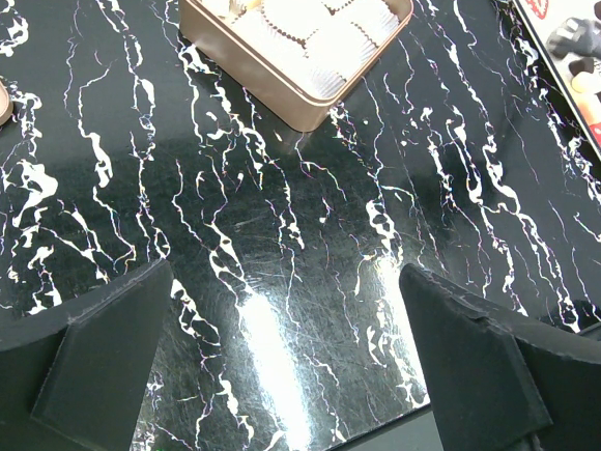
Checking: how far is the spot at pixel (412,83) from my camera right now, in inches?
Roughly 18.7 in from the viewpoint.
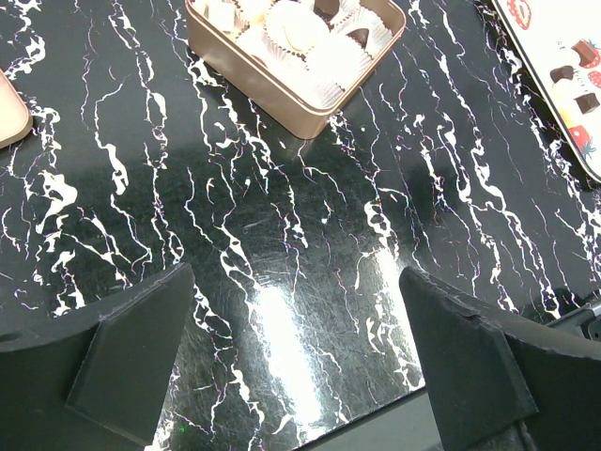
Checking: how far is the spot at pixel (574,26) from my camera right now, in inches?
Roughly 22.8 in from the viewpoint.
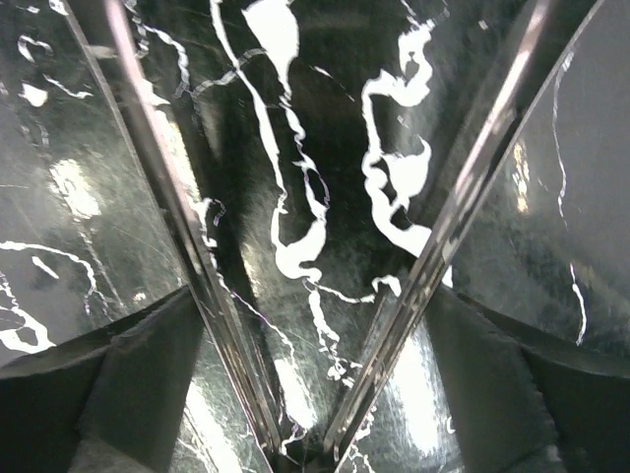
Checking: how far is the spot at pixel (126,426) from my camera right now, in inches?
Roughly 3.5 in from the viewpoint.
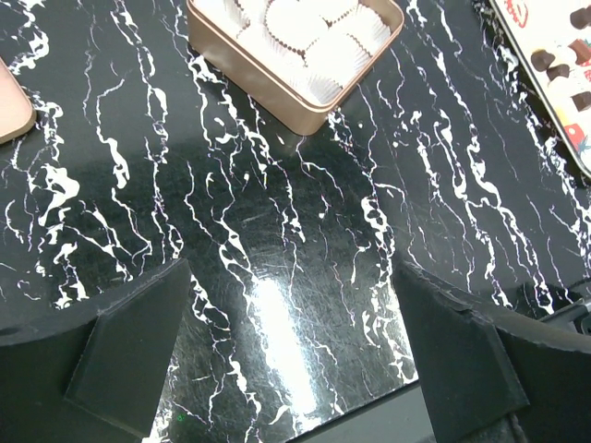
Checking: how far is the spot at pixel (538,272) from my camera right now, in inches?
Roughly 17.7 in from the viewpoint.
